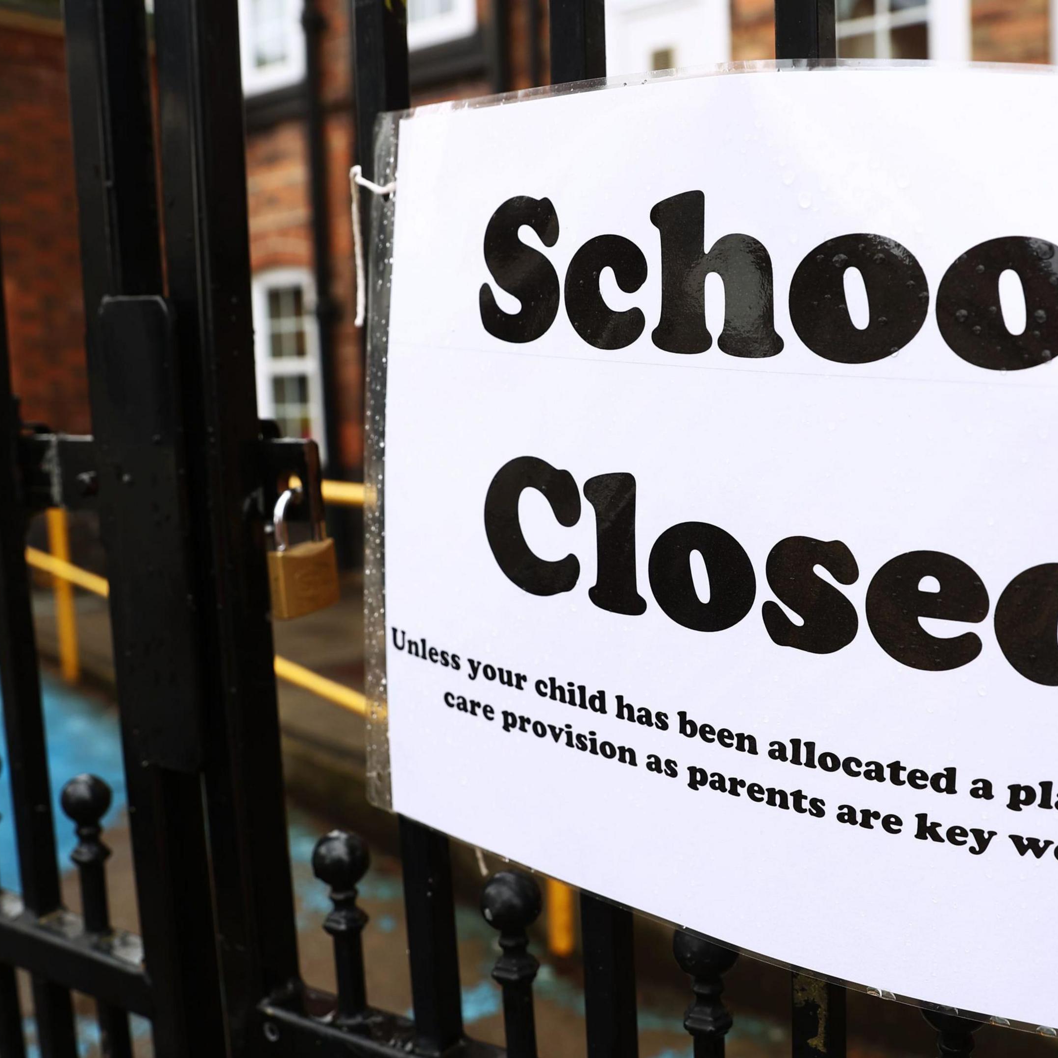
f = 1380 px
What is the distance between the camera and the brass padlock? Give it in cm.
64.2cm

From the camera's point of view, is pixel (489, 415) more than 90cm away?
nope

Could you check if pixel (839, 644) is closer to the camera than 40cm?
nope

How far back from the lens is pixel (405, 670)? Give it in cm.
60.9cm

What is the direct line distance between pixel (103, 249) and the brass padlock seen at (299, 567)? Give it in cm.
18.8cm

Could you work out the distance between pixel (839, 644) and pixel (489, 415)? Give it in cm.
17.7cm

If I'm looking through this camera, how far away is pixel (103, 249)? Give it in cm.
67.0cm

